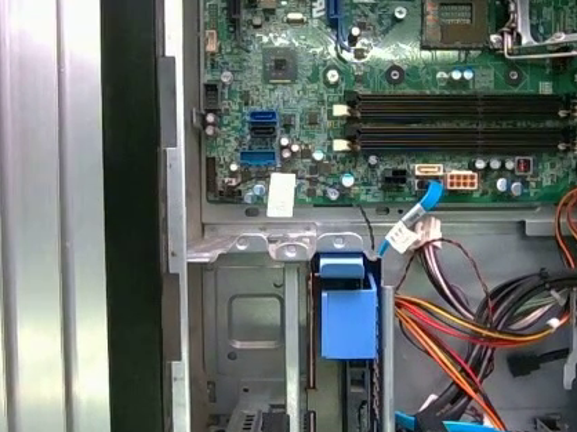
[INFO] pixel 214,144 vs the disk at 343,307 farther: Pixel 214,144
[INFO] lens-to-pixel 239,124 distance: 34 centimeters
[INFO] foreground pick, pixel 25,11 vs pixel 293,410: Pixel 293,410
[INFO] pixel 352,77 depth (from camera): 34 centimeters
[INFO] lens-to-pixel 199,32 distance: 34 centimeters
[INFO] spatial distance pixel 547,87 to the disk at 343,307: 23 centimeters
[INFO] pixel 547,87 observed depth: 34 centimeters
